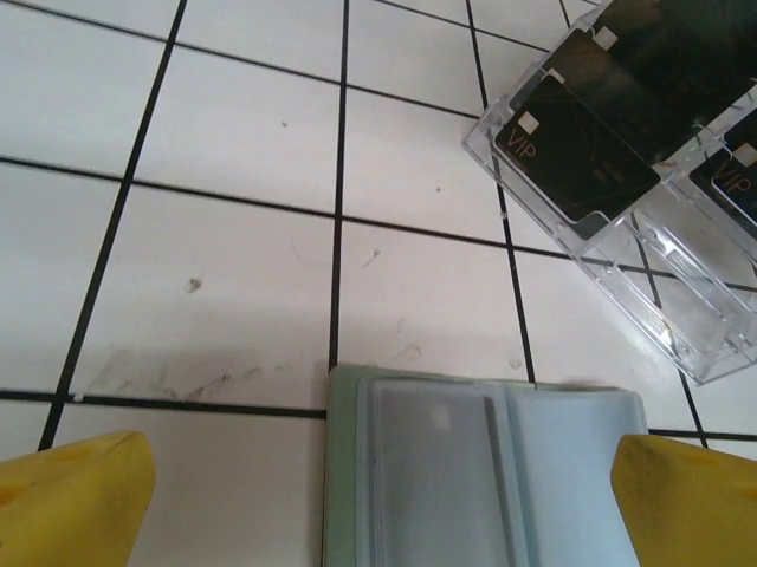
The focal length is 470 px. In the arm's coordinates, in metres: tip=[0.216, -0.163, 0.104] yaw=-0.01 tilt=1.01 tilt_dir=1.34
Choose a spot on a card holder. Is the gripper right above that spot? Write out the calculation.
Card holder: at (485, 473)
Going straight down, the gripper lands at: (296, 497)
Gap right in the image ≈ 0.080 m
Gap up in the image ≈ 0.012 m
Image right, in the arm's axes = (cos(yaw), sin(yaw)) = (cos(-0.01), sin(-0.01)) = (1.000, -0.010)
Image up, in the arm's axes = (-sin(yaw), cos(yaw)) = (0.010, 1.000)
Move = gap right × image right + gap up × image up = 0.080 × (1.000, -0.010) + 0.012 × (0.010, 1.000) = (0.080, 0.011) m
New position = tip + move = (0.216, -0.163) + (0.080, 0.011) = (0.296, -0.152) m
Distance to move = √(0.080² + 0.011²) = 0.081 m
Lined up (within 0.02 m)? 0.081 ≥ 0.02, so no
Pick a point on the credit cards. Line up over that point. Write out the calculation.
Credit cards: at (580, 142)
Going straight down, the gripper lands at: (296, 497)
Gap right in the image ≈ 0.142 m
Gap up in the image ≈ 0.190 m
Image right, in the arm's axes = (cos(yaw), sin(yaw)) = (cos(-0.01), sin(-0.01)) = (1.000, -0.010)
Image up, in the arm's axes = (-sin(yaw), cos(yaw)) = (0.010, 1.000)
Move = gap right × image right + gap up × image up = 0.142 × (1.000, -0.010) + 0.190 × (0.010, 1.000) = (0.144, 0.189) m
New position = tip + move = (0.216, -0.163) + (0.144, 0.189) = (0.360, 0.026) m
Distance to move = √(0.144² + 0.189²) = 0.238 m
Lined up before moving (within 0.02 m)? 0.238 ≥ 0.02, so no
